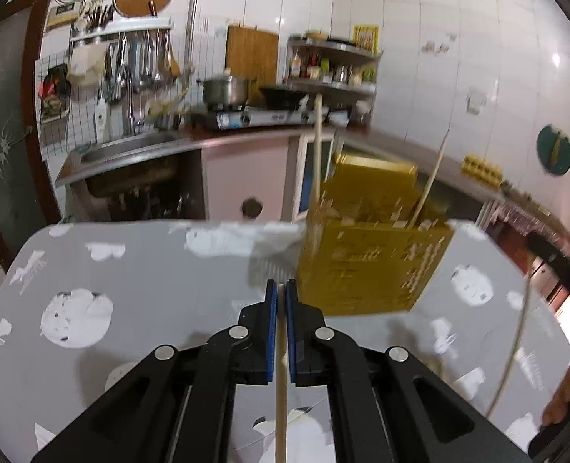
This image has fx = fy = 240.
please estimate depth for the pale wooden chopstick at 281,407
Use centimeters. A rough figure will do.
~9 cm
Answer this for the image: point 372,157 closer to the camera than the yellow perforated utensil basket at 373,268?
No
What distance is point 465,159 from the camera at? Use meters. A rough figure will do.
~1.10 m
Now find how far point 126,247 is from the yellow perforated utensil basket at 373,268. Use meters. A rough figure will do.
~0.35 m
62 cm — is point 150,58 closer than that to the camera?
No
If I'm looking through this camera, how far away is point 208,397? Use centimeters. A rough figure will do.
~4 cm
